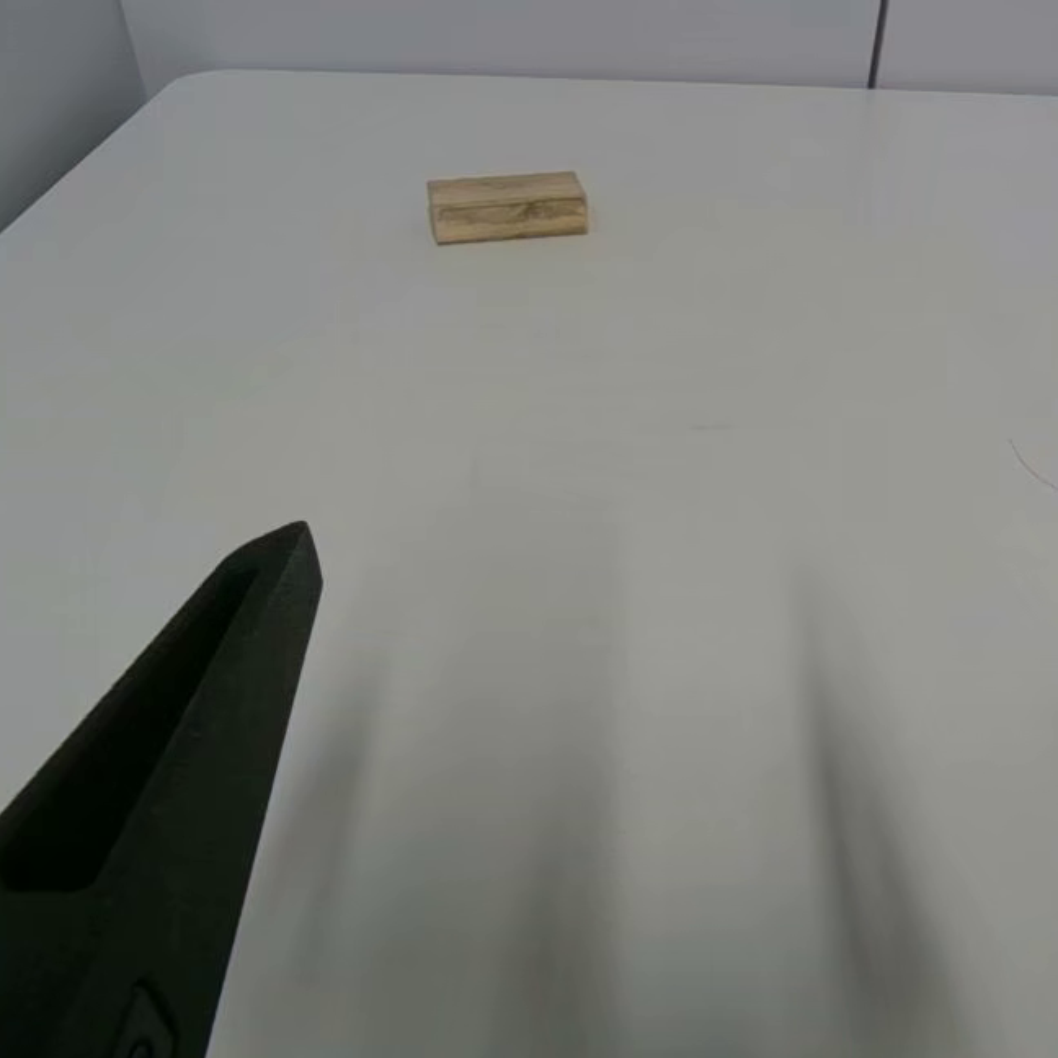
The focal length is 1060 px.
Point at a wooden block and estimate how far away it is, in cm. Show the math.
Position in the image: (505, 209)
Opposite edges: (428, 213), (586, 202)
Size in pixels = √((586 − 428)² + (213 − 202)²) = 158 px
Physical size ≈ 6.2 cm
Distance from the camera = focal length × physical size ÷ size in pixels = 1060 × 6.2 ÷ 158 = 41.6 cm
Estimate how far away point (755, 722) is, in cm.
23.3
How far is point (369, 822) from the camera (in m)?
0.21
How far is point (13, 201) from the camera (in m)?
0.45
